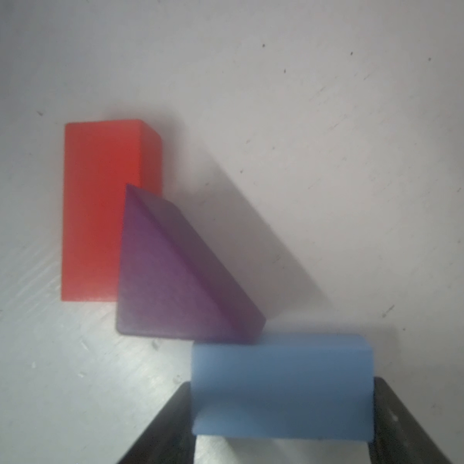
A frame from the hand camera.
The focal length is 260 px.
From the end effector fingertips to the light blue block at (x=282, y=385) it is 0.7 inches.
